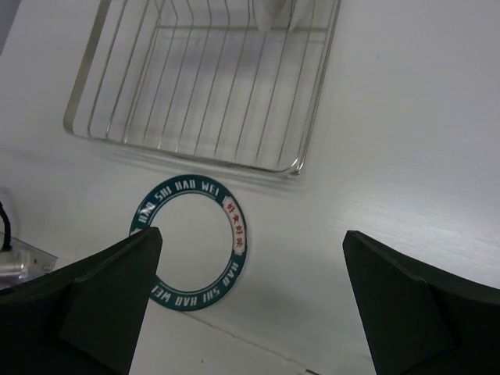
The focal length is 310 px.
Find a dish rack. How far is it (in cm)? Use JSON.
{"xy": [181, 80], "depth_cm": 47.1}
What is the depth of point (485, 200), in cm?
32.6
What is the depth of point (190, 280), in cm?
41.0
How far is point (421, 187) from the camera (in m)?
0.347
